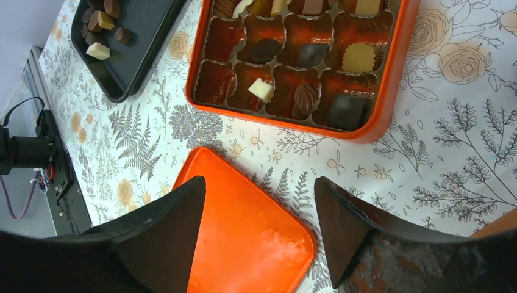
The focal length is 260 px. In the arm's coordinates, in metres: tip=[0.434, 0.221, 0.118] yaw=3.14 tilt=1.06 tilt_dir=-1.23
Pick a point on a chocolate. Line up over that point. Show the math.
Chocolate: at (266, 49)
Where the gripper would land: (323, 177)
Offset right in the image ≈ -0.043 m
Offset up in the image ≈ 0.123 m
Image right, in the arm's axes = (cos(yaw), sin(yaw)) = (cos(3.14), sin(3.14)) = (-1.000, 0.002)
Image up, in the arm's axes = (-sin(yaw), cos(yaw)) = (-0.002, -1.000)
Move = offset right · image right + offset up · image up = -0.043 · (-1.000, 0.002) + 0.123 · (-0.002, -1.000) = (0.043, -0.123) m
Goal = tip + move = (0.434, 0.221) + (0.043, -0.123) = (0.477, 0.098) m
Length of the move = √(0.043² + (-0.123)²) = 0.130 m
Already lined up (within 0.02 m)? 0.130 ≥ 0.02, so no
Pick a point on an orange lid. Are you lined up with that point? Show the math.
Orange lid: at (255, 246)
Where the gripper would land: (323, 177)
Offset right in the image ≈ -0.075 m
Offset up in the image ≈ -0.072 m
Image right, in the arm's axes = (cos(yaw), sin(yaw)) = (cos(3.14), sin(3.14)) = (-1.000, 0.002)
Image up, in the arm's axes = (-sin(yaw), cos(yaw)) = (-0.002, -1.000)
Move = offset right · image right + offset up · image up = -0.075 · (-1.000, 0.002) + (-0.072) · (-0.002, -1.000) = (0.075, 0.072) m
Goal = tip + move = (0.434, 0.221) + (0.075, 0.072) = (0.509, 0.293) m
Length of the move = √(0.075² + 0.072²) = 0.104 m
Lined up (within 0.02 m)? 0.104 ≥ 0.02, so no
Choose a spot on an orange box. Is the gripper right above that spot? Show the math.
Orange box: at (223, 71)
Where the gripper would land: (323, 177)
Offset right in the image ≈ -0.093 m
Offset up in the image ≈ 0.110 m
Image right, in the arm's axes = (cos(yaw), sin(yaw)) = (cos(3.14), sin(3.14)) = (-1.000, 0.002)
Image up, in the arm's axes = (-sin(yaw), cos(yaw)) = (-0.002, -1.000)
Move = offset right · image right + offset up · image up = -0.093 · (-1.000, 0.002) + 0.110 · (-0.002, -1.000) = (0.093, -0.110) m
Goal = tip + move = (0.434, 0.221) + (0.093, -0.110) = (0.527, 0.111) m
Length of the move = √(0.093² + (-0.110)²) = 0.144 m
Lined up (within 0.02 m)? 0.144 ≥ 0.02, so no
